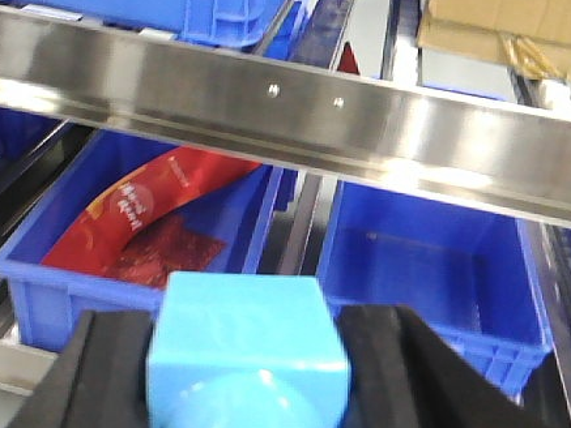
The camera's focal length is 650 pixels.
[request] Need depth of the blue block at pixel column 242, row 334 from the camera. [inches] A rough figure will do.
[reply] 4 in
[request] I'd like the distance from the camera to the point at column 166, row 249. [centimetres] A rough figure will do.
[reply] 124 cm
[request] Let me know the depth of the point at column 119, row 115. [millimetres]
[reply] 617 mm
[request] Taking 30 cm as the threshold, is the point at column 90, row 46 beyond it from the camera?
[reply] Yes
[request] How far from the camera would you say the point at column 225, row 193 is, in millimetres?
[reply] 1378 mm
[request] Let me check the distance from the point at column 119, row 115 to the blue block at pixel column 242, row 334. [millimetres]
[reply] 552 mm
